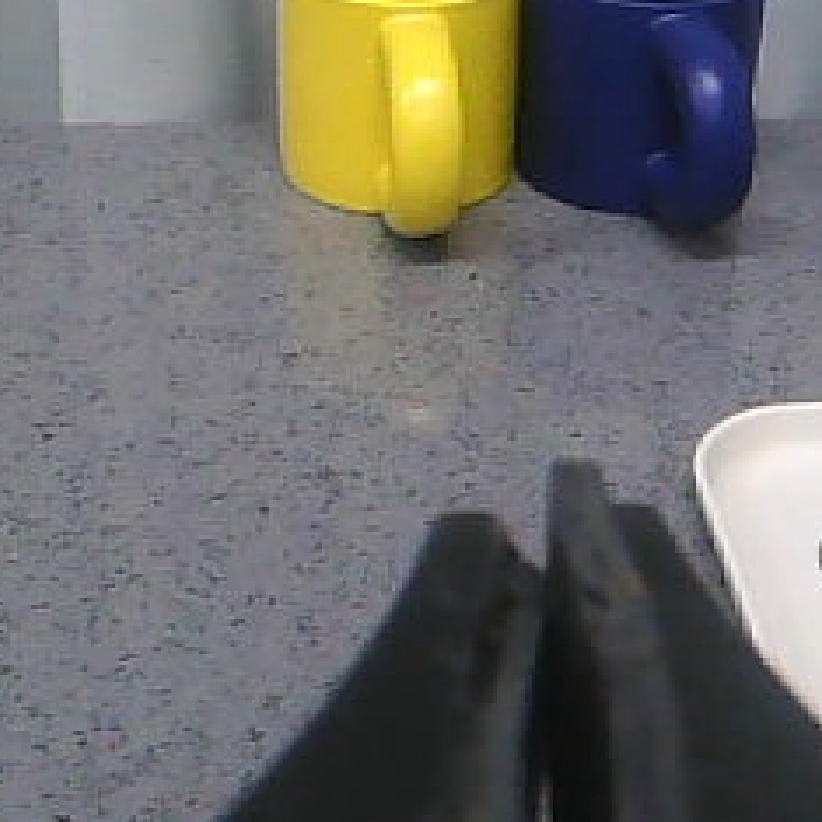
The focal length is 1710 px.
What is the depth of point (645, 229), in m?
0.612
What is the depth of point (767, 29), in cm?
68.7
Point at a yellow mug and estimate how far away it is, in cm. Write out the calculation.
Location: (400, 15)
Opposite edges: (281, 75), (512, 88)
Size in pixels = √((512 - 281)² + (88 - 75)²) = 231 px
True size ≈ 8.2 cm
Depth = focal length · true size / size in pixels = 1710 · 8.2 / 231 = 60.7 cm
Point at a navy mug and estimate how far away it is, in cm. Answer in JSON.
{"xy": [641, 22], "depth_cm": 58.0}
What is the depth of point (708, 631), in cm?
10.0
